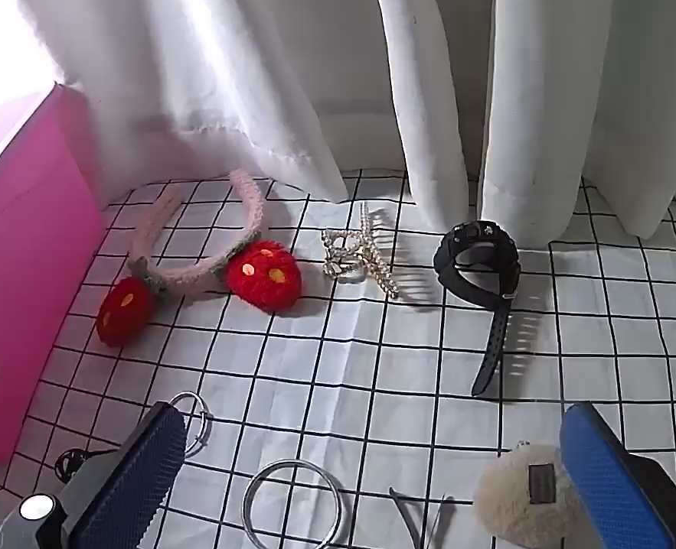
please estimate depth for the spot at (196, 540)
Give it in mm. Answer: Estimated at 289 mm.
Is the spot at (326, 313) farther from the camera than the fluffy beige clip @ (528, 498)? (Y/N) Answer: Y
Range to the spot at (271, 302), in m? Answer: I'd say 0.382 m.
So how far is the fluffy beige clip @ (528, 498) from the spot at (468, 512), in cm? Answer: The distance is about 5.2 cm.
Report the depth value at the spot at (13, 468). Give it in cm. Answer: The spot at (13, 468) sits about 34.0 cm away.
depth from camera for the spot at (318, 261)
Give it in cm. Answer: Somewhere near 42.7 cm.
